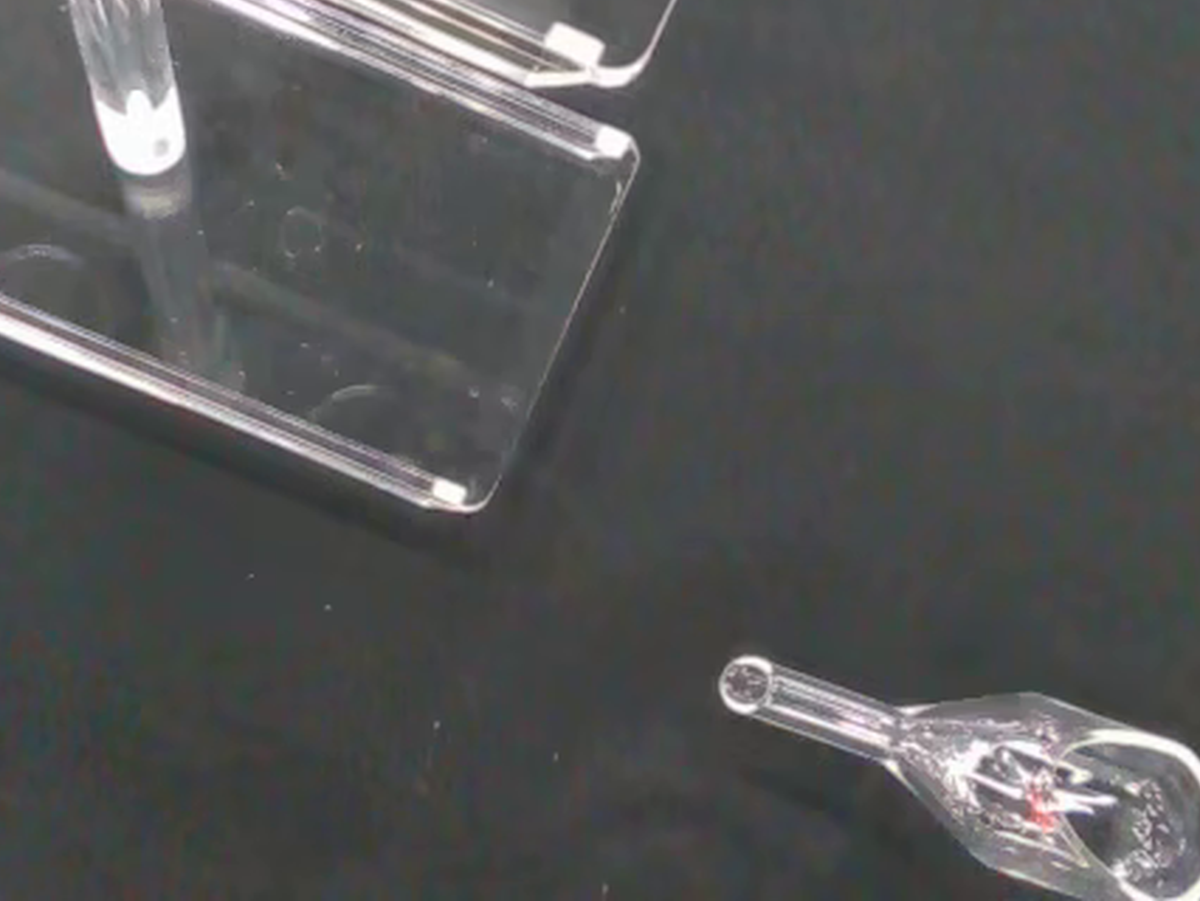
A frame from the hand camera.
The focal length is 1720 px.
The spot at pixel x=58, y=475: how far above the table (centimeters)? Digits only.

0.0

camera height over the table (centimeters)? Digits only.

36.4

